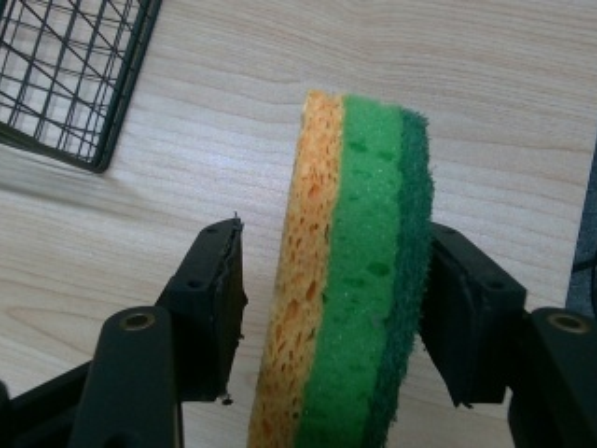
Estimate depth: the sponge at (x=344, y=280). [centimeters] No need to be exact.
The sponge at (x=344, y=280) has a depth from the camera of 7 centimeters.
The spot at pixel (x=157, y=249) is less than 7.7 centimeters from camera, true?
No
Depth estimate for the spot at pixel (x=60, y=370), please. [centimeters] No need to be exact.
In camera coordinates, the spot at pixel (x=60, y=370) has a depth of 17 centimeters.
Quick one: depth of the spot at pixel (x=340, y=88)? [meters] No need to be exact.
The spot at pixel (x=340, y=88) sits 0.18 meters from the camera.
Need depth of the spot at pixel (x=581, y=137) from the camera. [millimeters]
Looking through the camera, the spot at pixel (x=581, y=137) is about 173 millimeters away.
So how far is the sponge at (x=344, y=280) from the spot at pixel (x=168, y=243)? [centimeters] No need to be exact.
The spot at pixel (x=168, y=243) lies at a distance from the sponge at (x=344, y=280) of about 12 centimeters.
